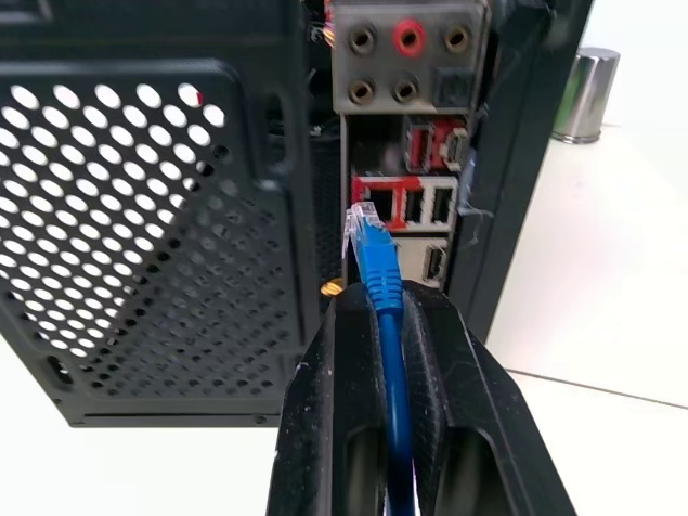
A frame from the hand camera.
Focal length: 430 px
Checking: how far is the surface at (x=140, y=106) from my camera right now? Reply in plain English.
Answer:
From where the picture was taken, the surface at (x=140, y=106) is about 112 millimetres away.
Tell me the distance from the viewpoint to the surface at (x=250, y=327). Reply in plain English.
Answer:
The picture puts the surface at (x=250, y=327) at a depth of 164 millimetres.
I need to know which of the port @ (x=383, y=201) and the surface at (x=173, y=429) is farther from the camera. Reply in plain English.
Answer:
When the port @ (x=383, y=201) and the surface at (x=173, y=429) are compared by camera distance, the farther is the surface at (x=173, y=429).
